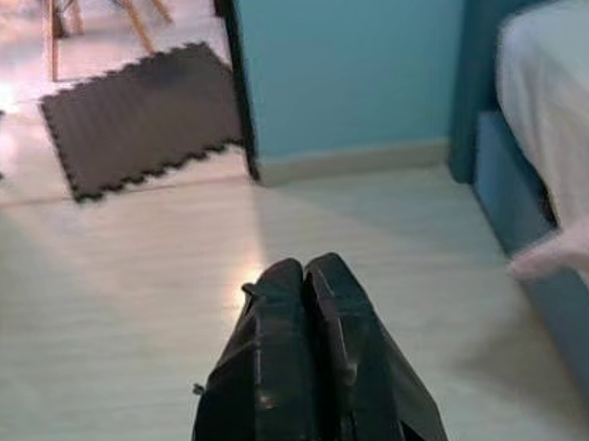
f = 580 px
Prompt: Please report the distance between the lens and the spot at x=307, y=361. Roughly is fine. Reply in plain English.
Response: Seen from the camera, the spot at x=307, y=361 lies at a depth of 3 inches.

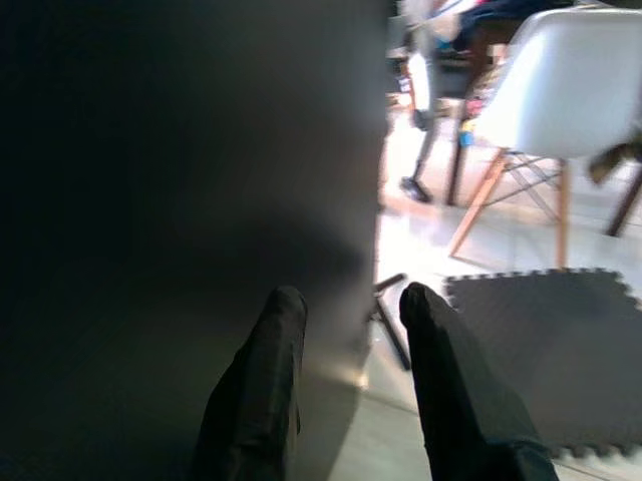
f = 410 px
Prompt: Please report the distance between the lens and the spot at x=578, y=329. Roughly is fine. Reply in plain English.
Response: Seen from the camera, the spot at x=578, y=329 lies at a depth of 40 inches.

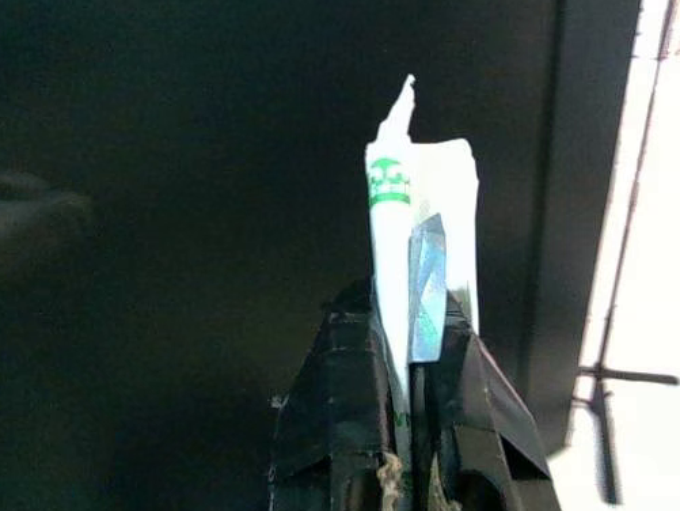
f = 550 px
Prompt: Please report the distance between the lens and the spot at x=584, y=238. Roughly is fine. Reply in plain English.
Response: Seen from the camera, the spot at x=584, y=238 lies at a depth of 33 inches.

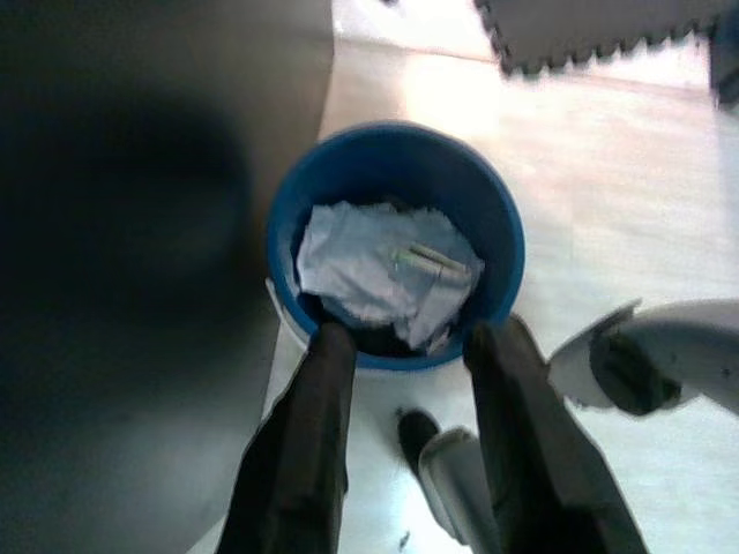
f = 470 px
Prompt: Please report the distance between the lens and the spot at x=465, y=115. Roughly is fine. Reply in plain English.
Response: Seen from the camera, the spot at x=465, y=115 lies at a depth of 32 inches.

